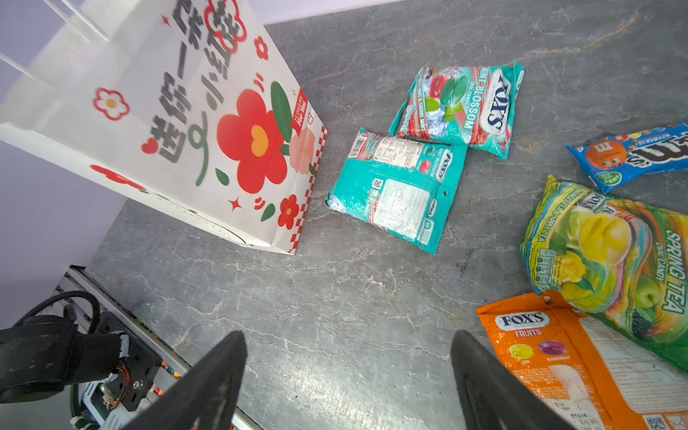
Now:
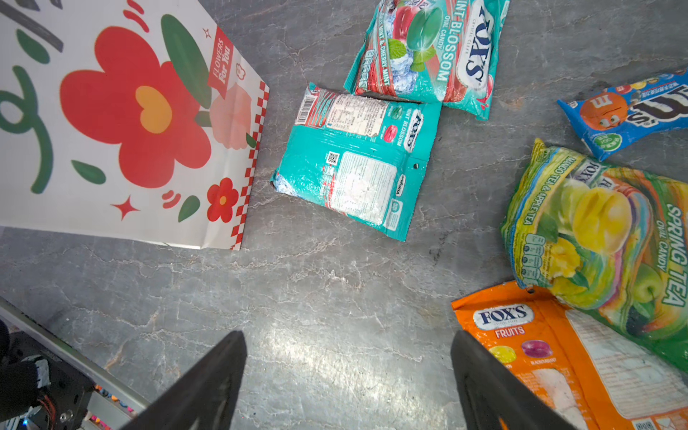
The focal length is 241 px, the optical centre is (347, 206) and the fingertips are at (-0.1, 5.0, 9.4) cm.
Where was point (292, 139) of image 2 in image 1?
[345, 168]
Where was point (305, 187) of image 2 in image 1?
[354, 205]
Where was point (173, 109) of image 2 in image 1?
[269, 141]
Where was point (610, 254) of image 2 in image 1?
[612, 265]
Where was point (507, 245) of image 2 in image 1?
[525, 259]
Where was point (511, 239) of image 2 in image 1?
[527, 253]
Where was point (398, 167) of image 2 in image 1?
[431, 193]
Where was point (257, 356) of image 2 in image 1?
[302, 345]
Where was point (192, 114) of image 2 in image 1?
[279, 146]
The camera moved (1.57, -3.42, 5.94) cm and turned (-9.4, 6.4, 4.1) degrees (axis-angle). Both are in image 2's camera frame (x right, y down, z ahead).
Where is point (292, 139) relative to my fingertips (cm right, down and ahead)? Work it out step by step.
In image 1: (345, 168)
Lens distortion: small
With the camera's turn undone = (345, 168) rotated by (9.4, -6.4, -4.1) degrees = (313, 127)
Disparity in x = 313 − 292 = 21 px
Pixels from centre = 313 − 347 = -34 px
Depth = (focal length × move right − pixels from centre × move ahead) ÷ disparity = (241 × 1.57 − (-34) × 5.94) ÷ 21 = (378.37 − (-201.96)) ÷ 21 = 580.33 ÷ 21 = 27.6 cm
Right of the camera ≈ -6.4 cm
Down from the camera ≈ -7.2 cm
From the fingertips = (right, down, depth) − fingertips = (-6.4, -7.2, 27.6) − (-0.1, 5.0, 9.4) = (-6.3, -12.2, 18.2) cm
Is that point where the fingertips would close? no
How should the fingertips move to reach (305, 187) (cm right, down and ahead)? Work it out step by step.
In image 1: (354, 205)
Lens distortion: small
With the camera's turn undone = (354, 205) rotated by (9.4, -6.4, -4.1) degrees = (325, 165)
Disparity in y = 165 − 187 = -22 px
Pixels from centre = 165 − 206 = -41 px
Depth = (focal length × move down − pixels from centre × move ahead) ÷ disparity = (241 × (-3.42) − (-41) × 5.94) ÷ (-22) = (-824.22 − (-243.54)) ÷ (-22) = -580.68 ÷ (-22) = 26.4 cm
Right of the camera = (x − centre x) × depth ÷ focal length = (305 − 347) × 26.4 ÷ 241 = -4.6 cm
Down from the camera = (y − centre y) × depth ÷ focal length = (187 − 206) × 26.4 ÷ 241 = -2.1 cm
From the fingertips = (right, down, depth) − fingertips = (-4.6, -2.1, 26.4) − (-0.1, 5.0, 9.4) = (-4.5, -7.1, 17.0) cm
Is that point where the fingertips would close? no
